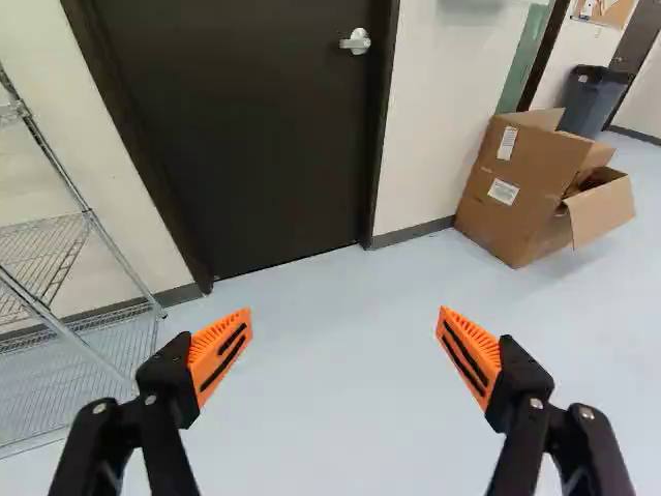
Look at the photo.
The dark door at pixel (x=247, y=134) further away than pixel (x=481, y=251)?
Answer: no
Tell me the distance from the viewpoint to pixel (x=440, y=211). [cm] Tell me briefly.
Answer: Pixel (x=440, y=211) sits about 160.4 centimetres away.
distance from camera to the silver lever handle at pixel (x=356, y=41) in cm? Tell me briefly.
Answer: Its depth is about 91.8 centimetres.
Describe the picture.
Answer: A gripper with two orange fingers faces a closed dark door in a room with a pale floor, a wire shelf on the left and a cardboard box on the right.
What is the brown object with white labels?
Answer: It is an open cardboard box.
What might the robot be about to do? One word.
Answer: Navigating
